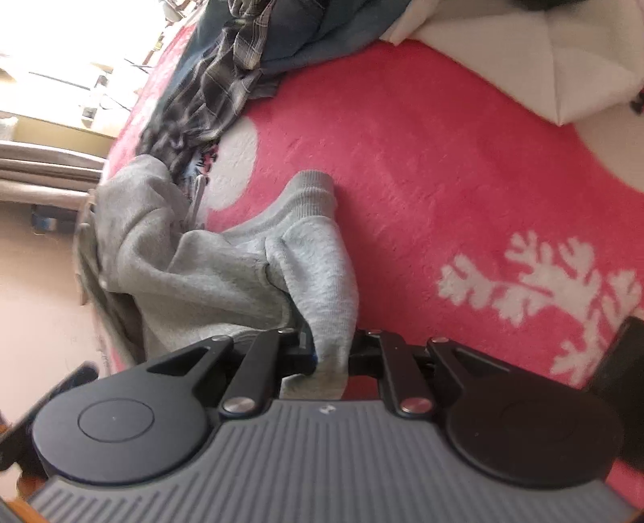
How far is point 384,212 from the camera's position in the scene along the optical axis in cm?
18.1

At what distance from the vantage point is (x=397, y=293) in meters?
0.17

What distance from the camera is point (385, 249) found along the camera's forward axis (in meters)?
0.18

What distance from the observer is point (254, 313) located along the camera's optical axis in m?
0.16

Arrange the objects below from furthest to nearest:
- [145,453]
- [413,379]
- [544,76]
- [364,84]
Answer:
1. [364,84]
2. [544,76]
3. [413,379]
4. [145,453]

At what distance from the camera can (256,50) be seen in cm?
22.1

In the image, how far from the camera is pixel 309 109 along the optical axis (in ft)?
0.75

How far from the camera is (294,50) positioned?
0.22m

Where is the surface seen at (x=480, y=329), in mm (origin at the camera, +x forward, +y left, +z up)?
(140, -80, -37)

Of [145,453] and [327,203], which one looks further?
[327,203]

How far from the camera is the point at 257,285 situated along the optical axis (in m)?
0.16

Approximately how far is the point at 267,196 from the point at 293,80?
4.58 inches

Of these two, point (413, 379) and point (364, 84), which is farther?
point (364, 84)

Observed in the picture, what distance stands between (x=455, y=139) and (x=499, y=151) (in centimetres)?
2.8

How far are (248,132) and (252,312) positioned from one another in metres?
0.20

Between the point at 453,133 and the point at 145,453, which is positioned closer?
the point at 145,453

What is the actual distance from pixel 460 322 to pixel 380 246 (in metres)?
0.07

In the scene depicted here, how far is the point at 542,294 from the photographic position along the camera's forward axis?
0.401ft

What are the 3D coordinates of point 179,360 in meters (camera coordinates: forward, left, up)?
(0.072, 0.041, -0.028)

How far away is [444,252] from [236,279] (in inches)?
4.60

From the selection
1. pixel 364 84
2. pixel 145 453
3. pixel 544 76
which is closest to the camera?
pixel 145 453

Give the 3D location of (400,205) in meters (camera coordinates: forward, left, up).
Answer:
(0.175, -0.044, 0.032)

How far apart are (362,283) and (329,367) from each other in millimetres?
91
